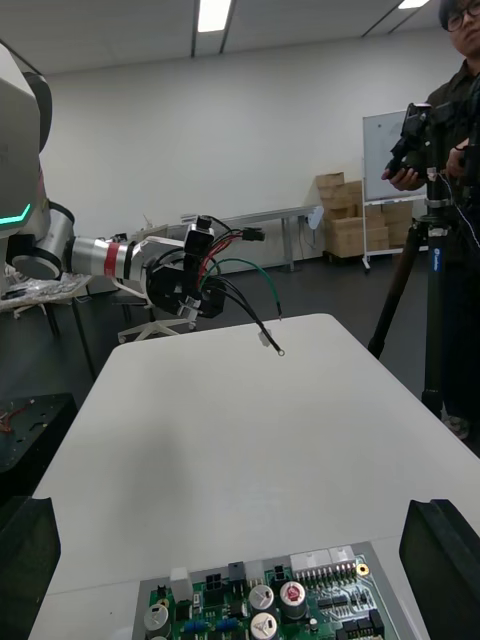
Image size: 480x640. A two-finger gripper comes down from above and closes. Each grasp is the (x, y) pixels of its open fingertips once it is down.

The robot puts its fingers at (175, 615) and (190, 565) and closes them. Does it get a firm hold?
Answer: Yes

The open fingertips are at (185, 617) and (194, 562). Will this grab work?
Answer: Yes

